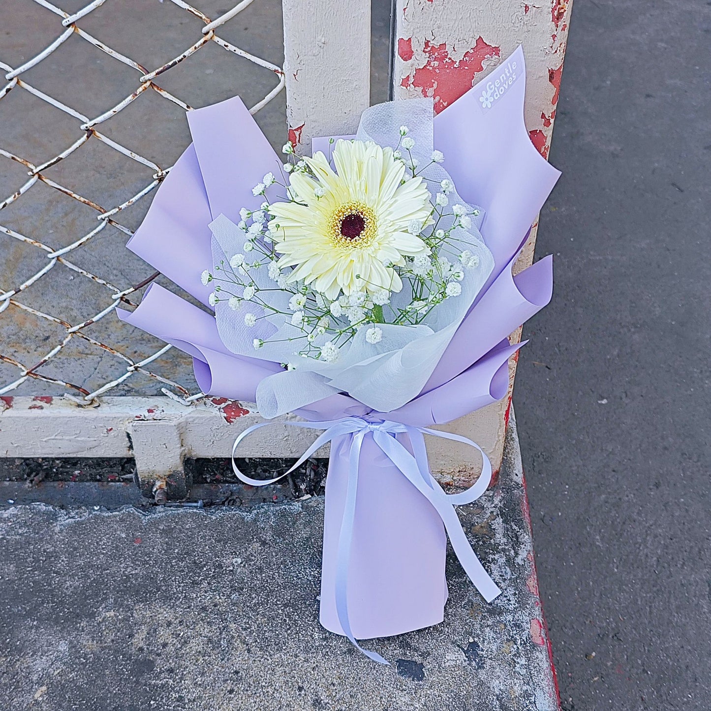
Compute the real length of the white ribbon bow located at 413,474.
19 cm

What would you say the width of the white ribbon bow located at 413,474 is?
14 cm

Can you tell whether the bouquet located at 360,312 is broader than 20 cm? Write 1 for yes and 0 for no.
1

Which of the bouquet located at 360,312 and the ribbon tail located at 346,547 is at the front, depth-wise?
The bouquet

i need the depth for the white ribbon bow located at 413,474
74 cm

